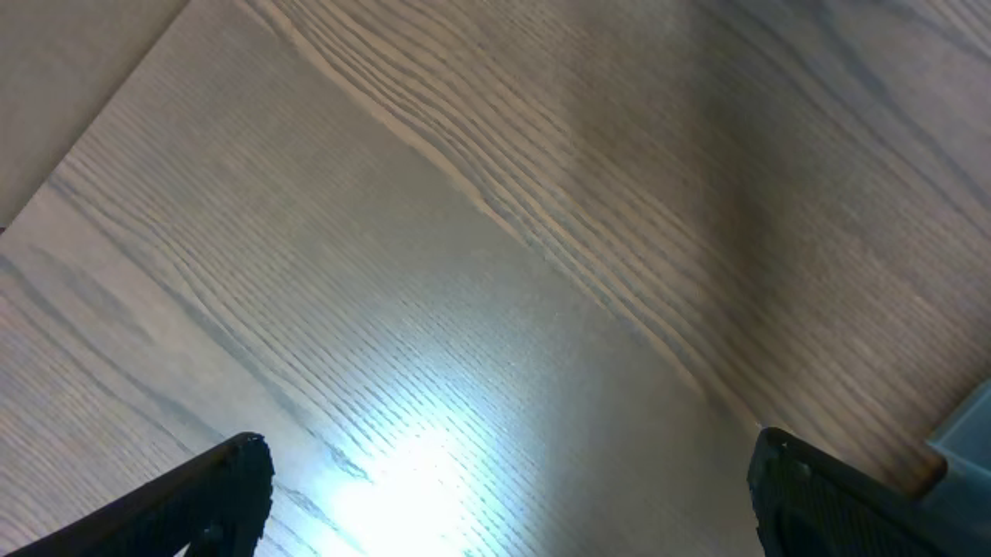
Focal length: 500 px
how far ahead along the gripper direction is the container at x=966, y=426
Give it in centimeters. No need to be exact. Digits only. 17
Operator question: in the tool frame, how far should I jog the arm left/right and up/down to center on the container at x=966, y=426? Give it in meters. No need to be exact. right 0.30 and down 0.15
